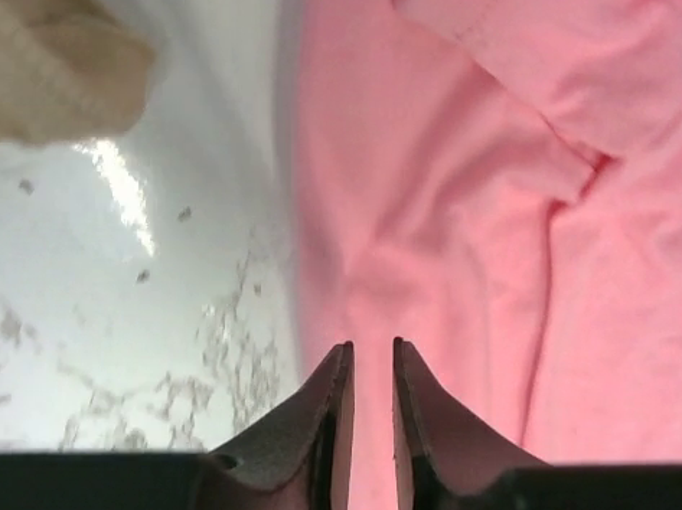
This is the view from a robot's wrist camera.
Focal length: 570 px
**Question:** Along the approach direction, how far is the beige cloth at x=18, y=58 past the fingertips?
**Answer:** approximately 0.9 centimetres

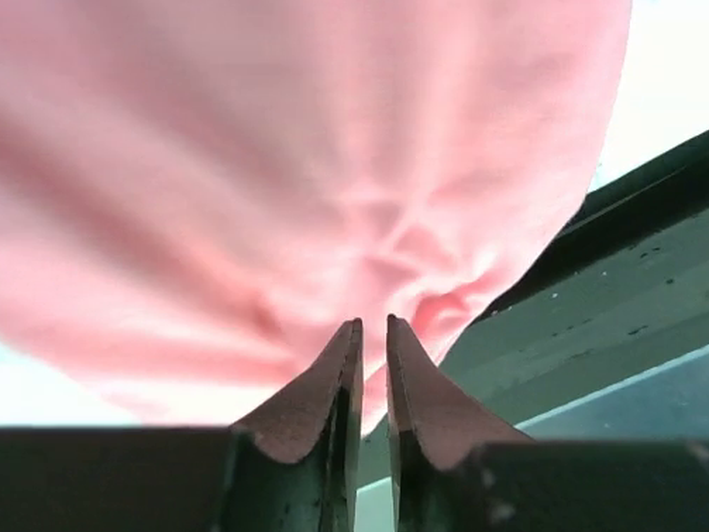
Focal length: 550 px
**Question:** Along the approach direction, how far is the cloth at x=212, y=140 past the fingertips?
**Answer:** approximately 3.0 centimetres

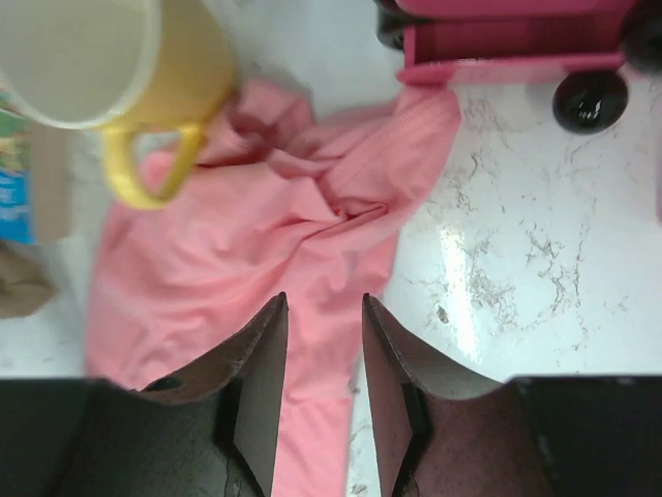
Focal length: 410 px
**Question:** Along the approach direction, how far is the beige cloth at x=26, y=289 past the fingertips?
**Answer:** approximately 8.7 centimetres

